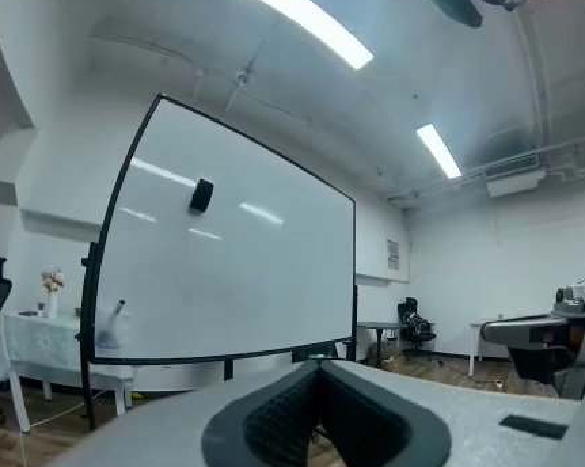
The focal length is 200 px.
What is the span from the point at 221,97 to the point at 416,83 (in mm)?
2249

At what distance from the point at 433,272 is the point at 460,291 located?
2.155 feet

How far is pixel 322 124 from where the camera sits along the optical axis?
266.8 centimetres

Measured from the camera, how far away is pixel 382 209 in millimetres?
3713

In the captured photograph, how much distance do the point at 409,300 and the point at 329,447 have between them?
3.229 metres

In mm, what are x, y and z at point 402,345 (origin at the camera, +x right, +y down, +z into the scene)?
(2079, 2110, 3201)

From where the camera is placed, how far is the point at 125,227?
1.781ft

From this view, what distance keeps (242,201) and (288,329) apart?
22.53 inches

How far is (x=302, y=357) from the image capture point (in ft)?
6.354

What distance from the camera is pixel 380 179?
3517 millimetres

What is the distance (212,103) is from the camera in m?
2.300

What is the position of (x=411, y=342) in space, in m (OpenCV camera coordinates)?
(2.207, 2.003, 3.085)

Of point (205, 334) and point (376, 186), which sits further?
point (376, 186)

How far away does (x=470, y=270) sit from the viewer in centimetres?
291.4

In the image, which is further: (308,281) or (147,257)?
(308,281)

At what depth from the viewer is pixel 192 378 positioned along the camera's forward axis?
1629mm

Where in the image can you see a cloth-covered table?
(56, 338)

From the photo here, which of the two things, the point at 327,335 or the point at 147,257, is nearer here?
the point at 147,257

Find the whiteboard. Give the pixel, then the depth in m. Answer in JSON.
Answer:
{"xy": [238, 249], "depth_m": 0.781}
